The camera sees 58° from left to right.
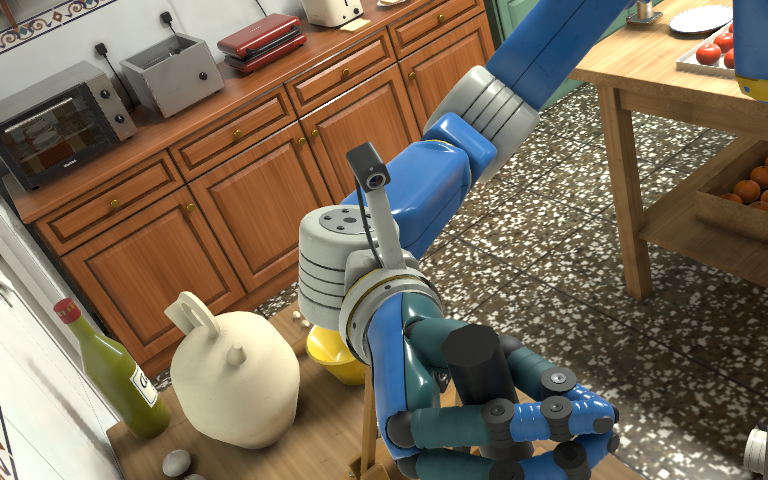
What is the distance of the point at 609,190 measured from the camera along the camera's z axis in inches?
111.82

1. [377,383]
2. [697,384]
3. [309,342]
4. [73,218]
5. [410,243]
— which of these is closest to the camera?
[377,383]

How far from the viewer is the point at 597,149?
311.0cm

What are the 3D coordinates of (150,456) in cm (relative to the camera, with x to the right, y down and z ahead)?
(-40.2, 37.2, 119.8)

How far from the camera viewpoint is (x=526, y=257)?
2664mm

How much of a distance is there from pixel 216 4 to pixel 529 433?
2.940m

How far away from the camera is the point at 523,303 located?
8.094 feet

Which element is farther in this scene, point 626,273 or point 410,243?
point 626,273

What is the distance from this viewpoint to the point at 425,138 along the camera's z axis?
2.192 ft

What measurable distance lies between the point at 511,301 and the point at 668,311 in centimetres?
52.5

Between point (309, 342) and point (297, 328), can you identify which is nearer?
point (309, 342)

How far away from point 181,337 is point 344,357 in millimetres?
1727

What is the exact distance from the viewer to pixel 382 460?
1.017 meters

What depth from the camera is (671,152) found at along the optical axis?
2.918 m

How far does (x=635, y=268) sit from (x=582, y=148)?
41.67 inches

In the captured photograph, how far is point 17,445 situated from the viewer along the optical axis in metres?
0.748

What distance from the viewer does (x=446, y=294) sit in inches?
103.78

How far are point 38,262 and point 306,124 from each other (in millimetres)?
1093

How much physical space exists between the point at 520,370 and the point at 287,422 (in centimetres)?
85.0

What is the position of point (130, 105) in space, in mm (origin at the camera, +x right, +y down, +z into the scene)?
(-1046, -555, 2874)

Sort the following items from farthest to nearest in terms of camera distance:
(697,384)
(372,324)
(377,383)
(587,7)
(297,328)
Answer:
1. (697,384)
2. (297,328)
3. (587,7)
4. (372,324)
5. (377,383)

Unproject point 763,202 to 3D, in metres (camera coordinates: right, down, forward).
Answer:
(1.073, -0.106, 1.969)

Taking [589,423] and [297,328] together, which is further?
[297,328]
